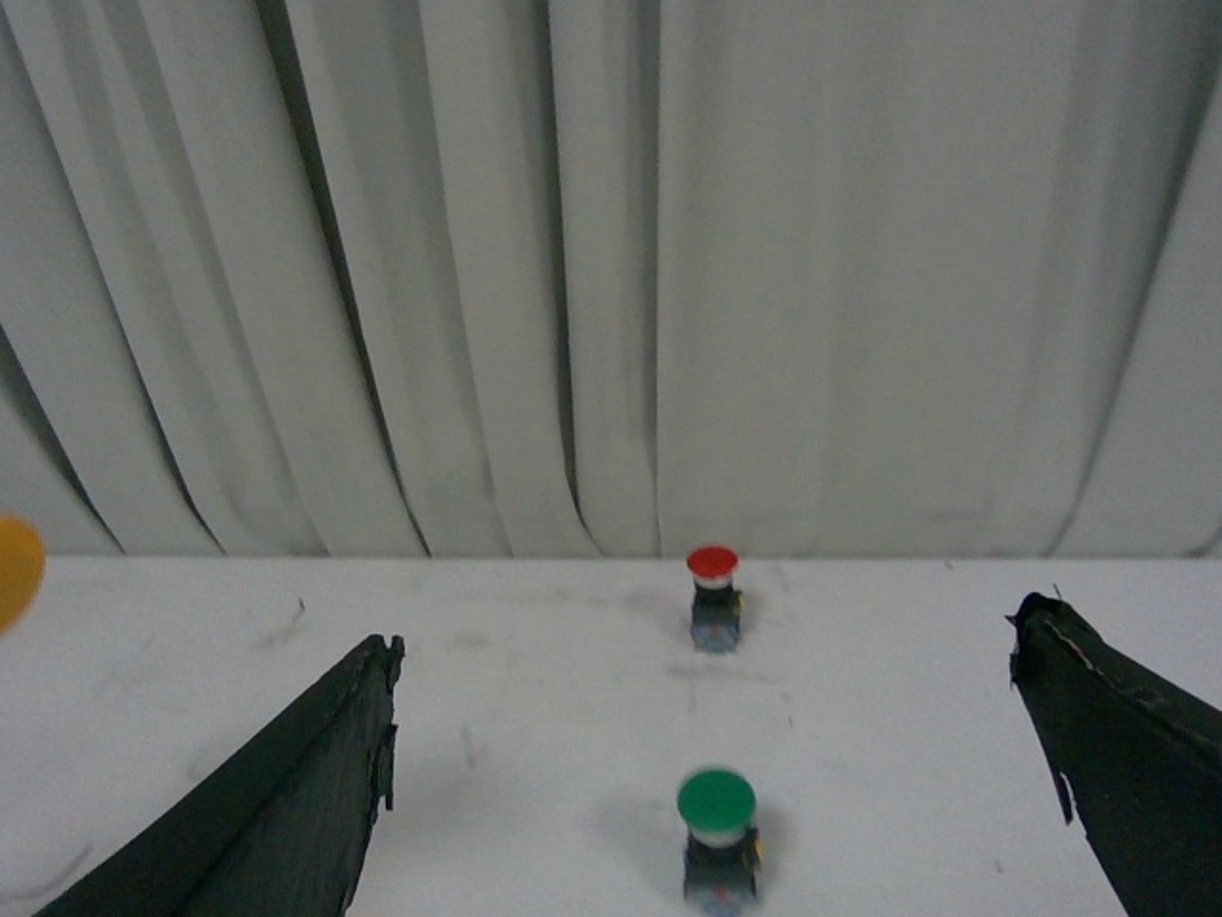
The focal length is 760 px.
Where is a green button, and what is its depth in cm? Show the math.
Location: (715, 797)
Edge pixels: (678, 800), (755, 800)
Span in pixels = 755 - 678 = 77 px
Real span ≈ 3.7 cm
Distance from the camera = focal length × real span / span in pixels = 760 × 3.7 / 77 = 36.5 cm
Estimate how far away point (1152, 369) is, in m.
0.540
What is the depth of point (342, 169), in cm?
54.6
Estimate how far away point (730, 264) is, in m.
0.548
